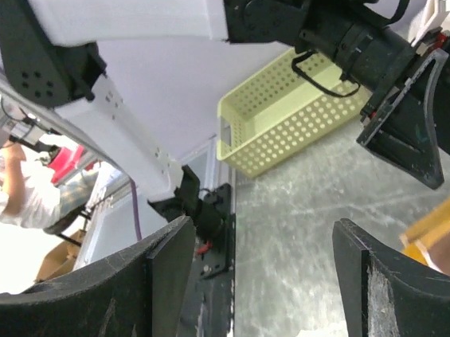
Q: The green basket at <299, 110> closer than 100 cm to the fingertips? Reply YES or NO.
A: YES
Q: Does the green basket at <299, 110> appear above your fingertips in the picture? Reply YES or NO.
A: YES
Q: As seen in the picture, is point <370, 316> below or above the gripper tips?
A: below
